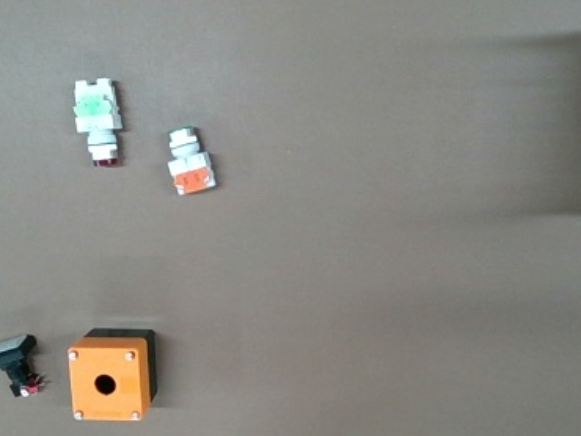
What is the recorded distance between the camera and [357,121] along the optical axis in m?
0.610

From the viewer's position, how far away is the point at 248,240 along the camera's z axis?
631 mm

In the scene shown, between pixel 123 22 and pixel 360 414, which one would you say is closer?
pixel 123 22

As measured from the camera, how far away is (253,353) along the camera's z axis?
647 mm

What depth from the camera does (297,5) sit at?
59.8cm

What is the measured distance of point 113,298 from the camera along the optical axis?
0.646 metres

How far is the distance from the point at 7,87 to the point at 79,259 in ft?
0.621

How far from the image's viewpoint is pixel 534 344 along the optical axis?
0.632 m

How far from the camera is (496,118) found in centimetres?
60.4

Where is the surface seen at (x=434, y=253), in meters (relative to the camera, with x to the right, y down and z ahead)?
(0.147, 0.037, 0.624)

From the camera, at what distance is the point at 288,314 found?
64.0 centimetres

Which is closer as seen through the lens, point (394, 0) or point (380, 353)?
point (394, 0)

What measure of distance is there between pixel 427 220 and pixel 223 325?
0.787ft

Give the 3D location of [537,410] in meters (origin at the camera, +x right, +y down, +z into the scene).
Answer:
(0.266, 0.207, 0.642)

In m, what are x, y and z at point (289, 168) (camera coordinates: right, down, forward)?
(-0.001, -0.049, 0.620)

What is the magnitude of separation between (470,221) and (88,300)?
40.9 centimetres

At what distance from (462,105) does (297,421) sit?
37.3cm

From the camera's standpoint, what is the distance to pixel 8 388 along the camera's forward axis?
2.185 feet

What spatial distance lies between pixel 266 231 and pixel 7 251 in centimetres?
28.0

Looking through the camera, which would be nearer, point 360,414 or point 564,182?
point 564,182

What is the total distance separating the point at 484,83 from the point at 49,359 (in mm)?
540
